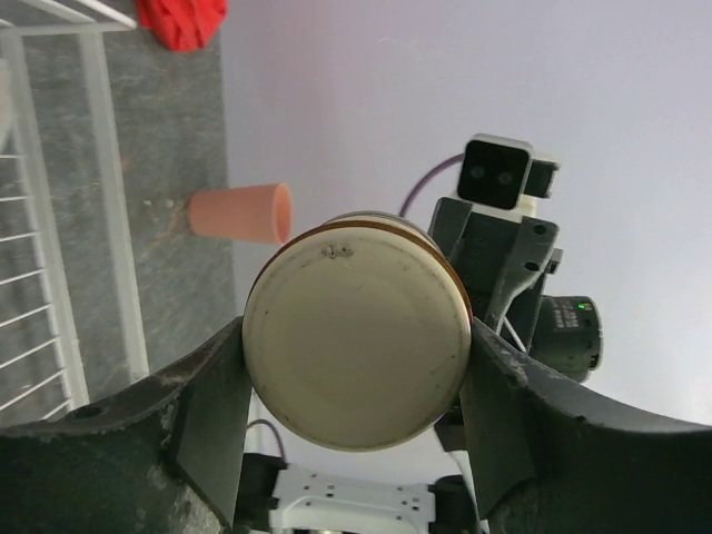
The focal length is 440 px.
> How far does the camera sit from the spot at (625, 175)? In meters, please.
0.688 m
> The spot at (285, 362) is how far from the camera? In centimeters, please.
11.9 cm
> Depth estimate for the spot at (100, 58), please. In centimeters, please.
27.2 cm
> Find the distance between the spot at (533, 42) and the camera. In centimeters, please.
66.7 cm
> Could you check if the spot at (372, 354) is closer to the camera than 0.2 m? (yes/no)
Yes
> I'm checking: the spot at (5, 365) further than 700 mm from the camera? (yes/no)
No
